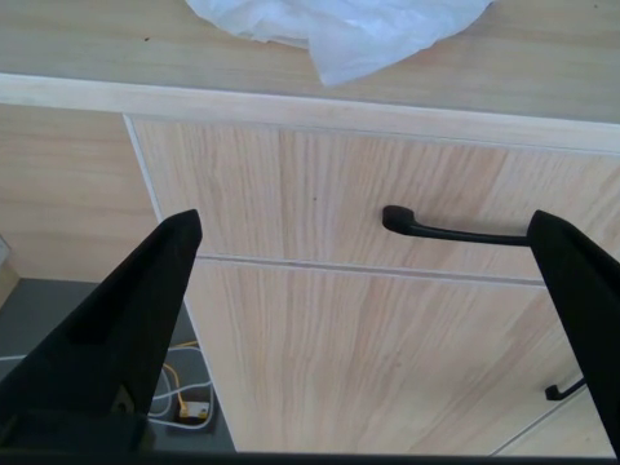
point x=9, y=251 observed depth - 1097 mm
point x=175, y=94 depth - 247 mm
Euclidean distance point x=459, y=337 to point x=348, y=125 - 265 mm
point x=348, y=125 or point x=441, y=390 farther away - point x=441, y=390
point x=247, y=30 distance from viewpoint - 246 mm
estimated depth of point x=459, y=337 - 415 mm
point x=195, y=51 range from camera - 266 mm
